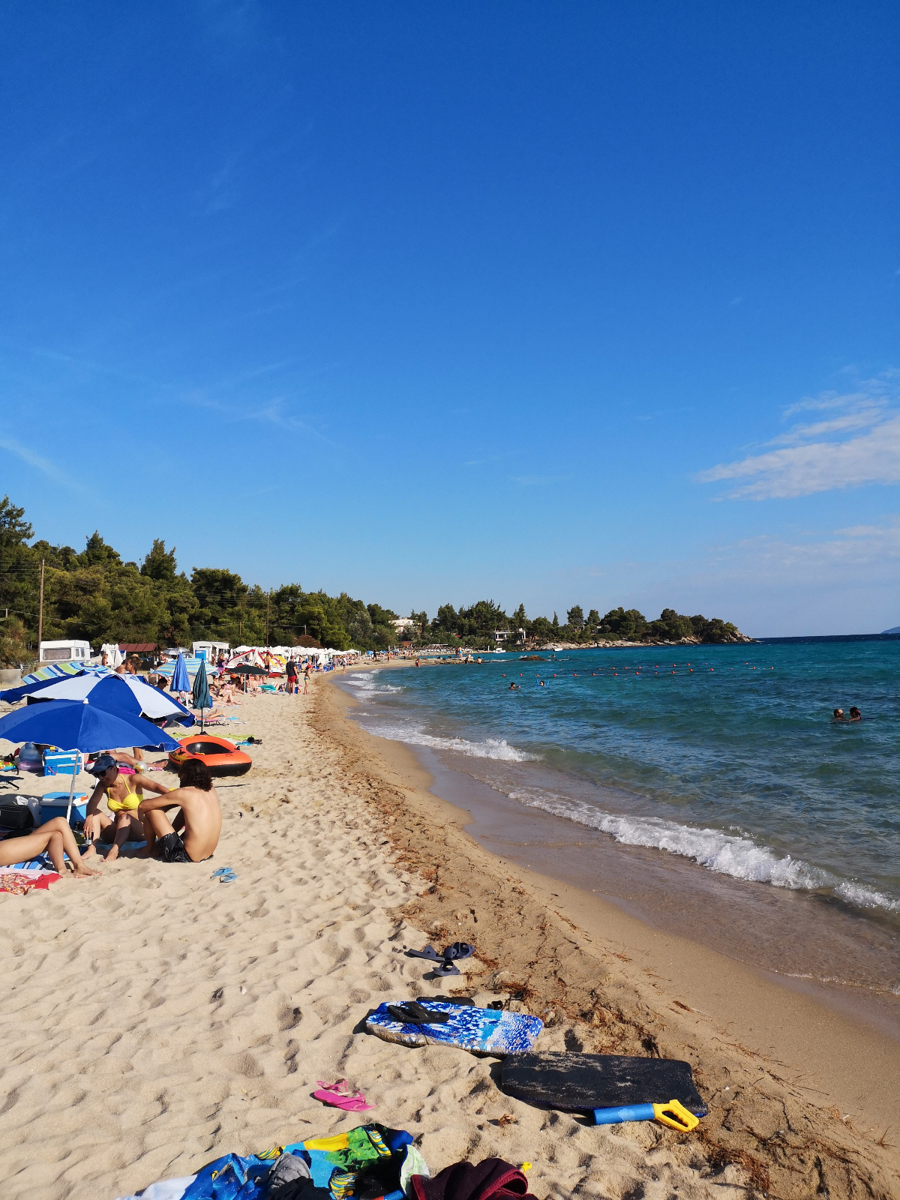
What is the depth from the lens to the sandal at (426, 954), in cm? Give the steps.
Edge pixels: (404, 949), (443, 958)
Physical size parallel to the image plane ~ 22.1 cm
Apparent size = sqrt((443 - 404)**2 + (958 - 949)**2) = 40 px
Focal length ~ 940 px
Depth = focal length * physical size / apparent size = 940 * 22.1 / 40 = 519.4 cm
